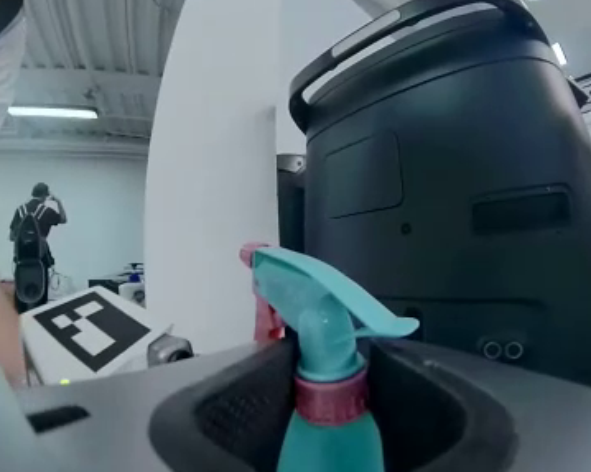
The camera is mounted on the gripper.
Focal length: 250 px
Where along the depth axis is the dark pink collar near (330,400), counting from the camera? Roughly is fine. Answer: 0.09 meters.
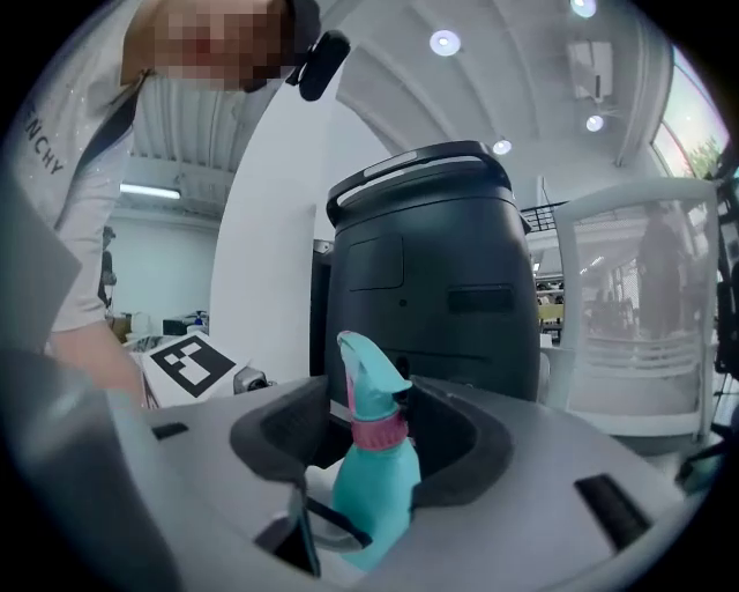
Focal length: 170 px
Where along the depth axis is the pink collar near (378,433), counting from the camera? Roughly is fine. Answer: 0.08 meters.
